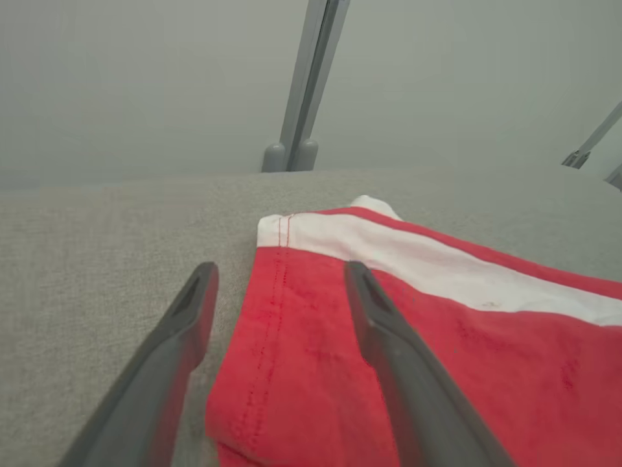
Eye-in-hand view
Operator: How distant is the spot at pixel (x=156, y=104) from the folded red-and-white cloth shorts at pixel (x=490, y=370)? Answer in a sentence.
Robot: That's roughly 19.1 in.
Operator: For this image, determine the depth of the folded red-and-white cloth shorts at pixel (x=490, y=370). Tell me briefly.
Robot: Roughly 6.0 in.
Operator: The spot at pixel (x=54, y=419) is how far from the camera? Tell me briefly.
Robot: Looks like 4.1 in.
Operator: How far does the camera sit from the spot at pixel (x=219, y=130)? Tell me briefly.
Robot: Roughly 20.0 in from the viewpoint.
Operator: The spot at pixel (x=47, y=52) is how far from the camera? Tell me briefly.
Robot: 13.4 in from the camera.
Operator: Depth estimate for the spot at pixel (x=156, y=104), please. Answer in a sentence.
Robot: Its depth is about 17.2 in.
